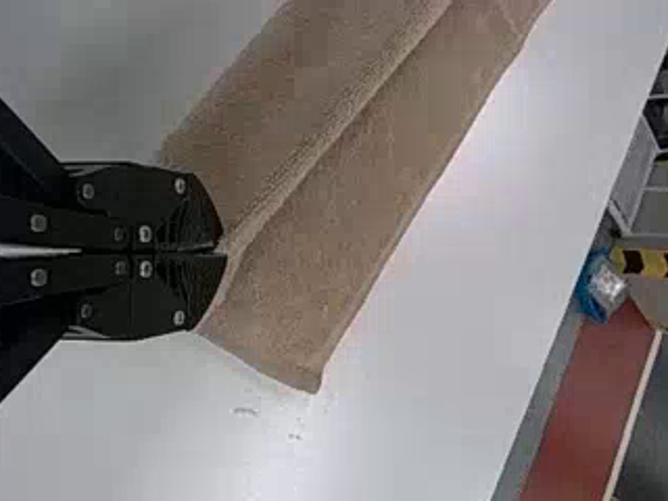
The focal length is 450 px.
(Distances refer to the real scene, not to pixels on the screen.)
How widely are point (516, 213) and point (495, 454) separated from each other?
0.254 metres

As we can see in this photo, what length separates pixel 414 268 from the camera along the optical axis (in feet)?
1.262

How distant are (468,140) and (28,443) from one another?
38.3 centimetres

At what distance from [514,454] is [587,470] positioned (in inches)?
29.32

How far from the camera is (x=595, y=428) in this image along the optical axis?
230.8 centimetres

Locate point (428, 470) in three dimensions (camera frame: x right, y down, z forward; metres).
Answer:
(0.088, 0.203, 0.409)

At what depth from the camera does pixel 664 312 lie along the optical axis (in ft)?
7.528

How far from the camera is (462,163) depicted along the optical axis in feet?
1.336

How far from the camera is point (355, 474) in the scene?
36.5 cm

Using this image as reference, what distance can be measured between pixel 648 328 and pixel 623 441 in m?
0.683

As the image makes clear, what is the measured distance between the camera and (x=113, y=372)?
0.269 m

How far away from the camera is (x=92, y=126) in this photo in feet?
0.862

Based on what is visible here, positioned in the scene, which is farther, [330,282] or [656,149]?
[656,149]

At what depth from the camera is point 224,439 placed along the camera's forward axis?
30.5 cm

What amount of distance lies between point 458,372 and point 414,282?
4.25 inches

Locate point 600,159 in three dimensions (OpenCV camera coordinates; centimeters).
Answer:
(33.5, -11.4, 53.9)

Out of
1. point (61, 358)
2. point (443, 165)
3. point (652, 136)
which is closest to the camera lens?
point (61, 358)

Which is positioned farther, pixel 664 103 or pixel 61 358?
pixel 664 103

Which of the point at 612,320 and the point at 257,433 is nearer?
the point at 257,433

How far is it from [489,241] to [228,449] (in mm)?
294

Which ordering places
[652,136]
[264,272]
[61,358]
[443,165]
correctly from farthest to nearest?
1. [652,136]
2. [443,165]
3. [264,272]
4. [61,358]

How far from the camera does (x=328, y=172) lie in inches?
12.43

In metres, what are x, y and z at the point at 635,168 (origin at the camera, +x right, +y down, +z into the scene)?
(1.515, -0.415, 2.132)
